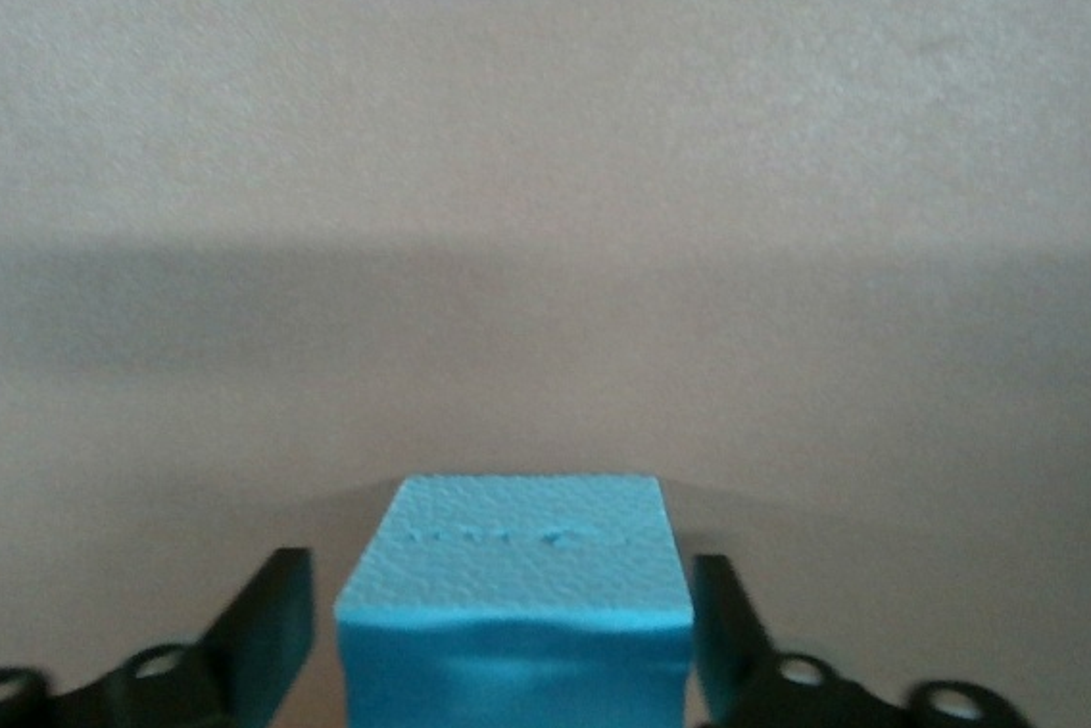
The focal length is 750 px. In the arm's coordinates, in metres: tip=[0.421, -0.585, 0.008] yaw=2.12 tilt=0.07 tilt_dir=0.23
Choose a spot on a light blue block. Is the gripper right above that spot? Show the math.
Light blue block: pixel (515, 638)
Spot straight below the gripper: (502, 600)
Offset right in the picture: about 0.005 m
Offset up in the picture: about 0.016 m (measured parallel to the ground, though from here the point appears below the landing spot)
Picture right, in the arm's axes = (cos(yaw), sin(yaw)) = (cos(2.12), sin(2.12)) = (-0.522, 0.853)
Picture up, in the arm's axes = (-sin(yaw), cos(yaw)) = (-0.853, -0.522)
Move = offset right * picture right + offset up * picture up = 0.005 * (-0.522, 0.853) + 0.016 * (-0.853, -0.522) = (-0.016, -0.004) m
New position = tip + move = (0.421, -0.585) + (-0.016, -0.004) = (0.405, -0.589) m
Length of the move = sqrt((-0.016)^2 + (-0.004)^2) = 0.016 m
Lined up (within 0.02 m)? 0.016 < 0.02, so yes
